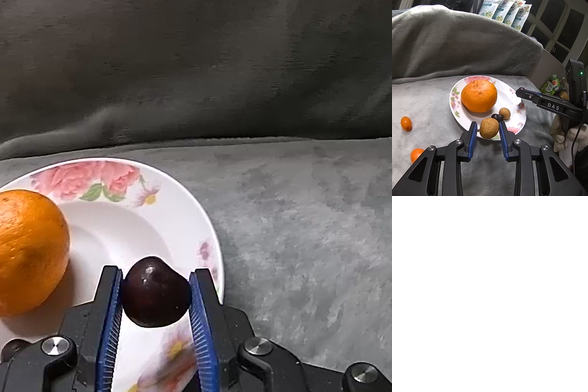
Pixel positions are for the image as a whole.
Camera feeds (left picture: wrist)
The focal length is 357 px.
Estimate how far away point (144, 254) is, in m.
0.188
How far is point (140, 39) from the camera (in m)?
0.218
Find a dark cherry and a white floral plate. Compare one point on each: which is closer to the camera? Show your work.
Dark cherry: at (153, 291), depth ≈ 11.1 cm
White floral plate: at (196, 222), depth ≈ 17.2 cm
Compare the depths: 11.1 < 17.2
Closer to the camera: dark cherry
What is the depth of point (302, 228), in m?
0.185
